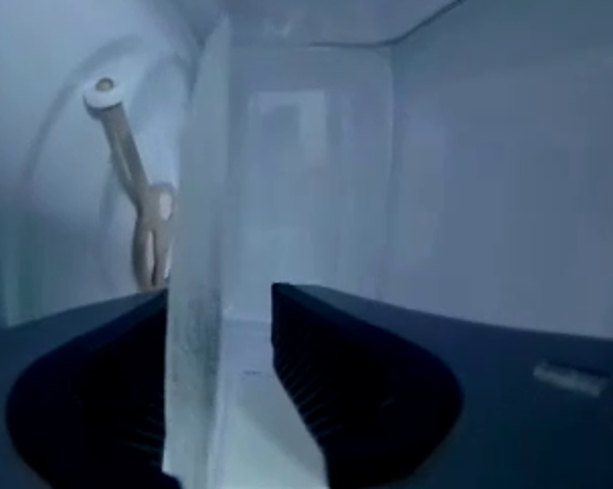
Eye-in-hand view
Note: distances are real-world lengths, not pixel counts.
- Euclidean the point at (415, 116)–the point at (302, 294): 244 mm
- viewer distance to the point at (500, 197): 198 mm
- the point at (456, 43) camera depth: 204 mm
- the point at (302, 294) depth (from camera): 100 mm
